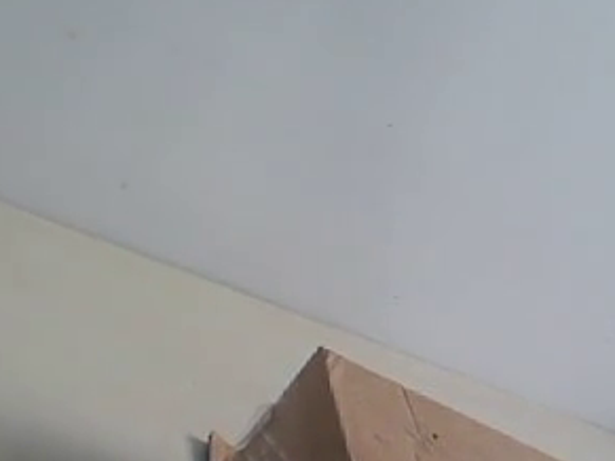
how far away is the box at pixel (x=404, y=453) from the camera in this shot
[A] 27.4 in
[B] 43.0 in
[C] 17.5 in

C

which is deeper pixel (x=148, y=100) or pixel (x=290, y=419)
[A] pixel (x=290, y=419)
[B] pixel (x=148, y=100)

B

Checking: how far is pixel (x=444, y=322) from my camera right now?
[A] 10.3 in
[B] 34.1 in
[C] 61.9 in
[D] 18.7 in

B

Pixel (x=157, y=326) — depth?
[A] 48.6 in
[B] 26.2 in

B

How far is pixel (x=565, y=366) from where the picture was taken?
[A] 18.4 in
[B] 25.9 in
[C] 36.6 in
[D] 13.1 in

C

Tell me the distance from the camera to pixel (x=132, y=100).
[A] 16.5 in
[B] 10.0 in
[C] 27.2 in
[D] 44.9 in

C

need distance pixel (x=148, y=100) to the box at pixel (x=404, y=453)
[A] 13.5 in
[B] 27.5 in
[C] 56.1 in
[D] 114.4 in

A

Tell me how far into the scene pixel (x=89, y=307) sits, measured from the camera.
[A] 39.9 in
[B] 25.0 in

B

